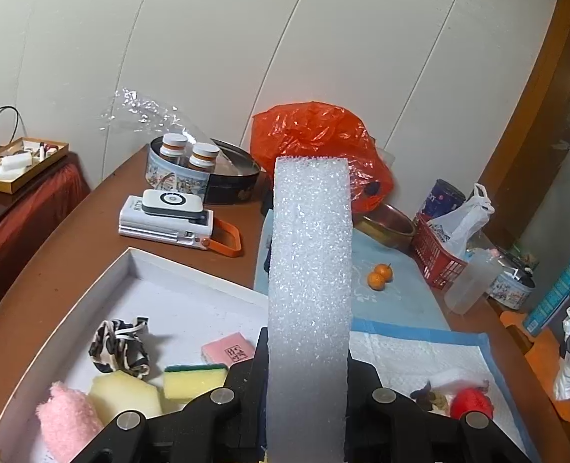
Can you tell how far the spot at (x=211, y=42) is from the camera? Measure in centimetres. ~66.9 centimetres.
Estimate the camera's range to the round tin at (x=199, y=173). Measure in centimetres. ~56.3 centimetres.
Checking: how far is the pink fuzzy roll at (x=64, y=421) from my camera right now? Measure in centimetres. ~14.9 centimetres.
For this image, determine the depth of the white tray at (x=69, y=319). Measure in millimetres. ~242 millimetres.
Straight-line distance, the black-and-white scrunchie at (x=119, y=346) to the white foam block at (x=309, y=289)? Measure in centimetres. ~25.7 centimetres.
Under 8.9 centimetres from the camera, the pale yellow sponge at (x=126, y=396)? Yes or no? No.
